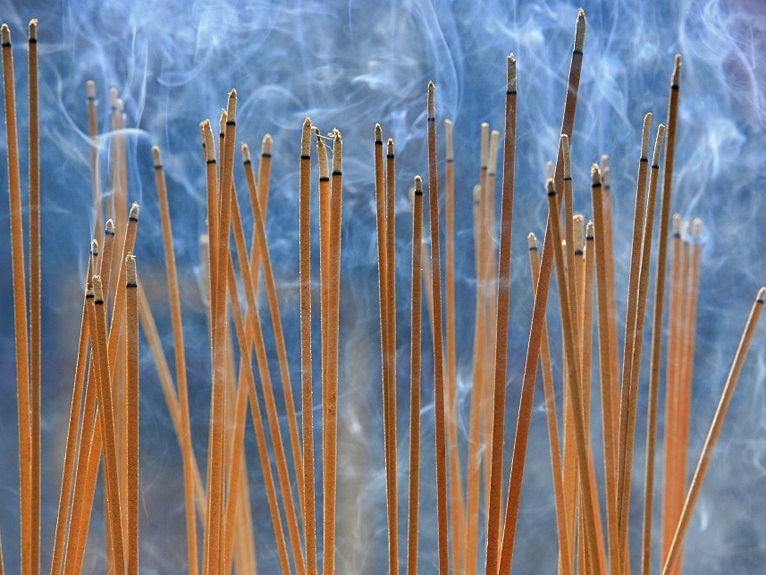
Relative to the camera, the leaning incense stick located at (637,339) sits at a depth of 386 mm.
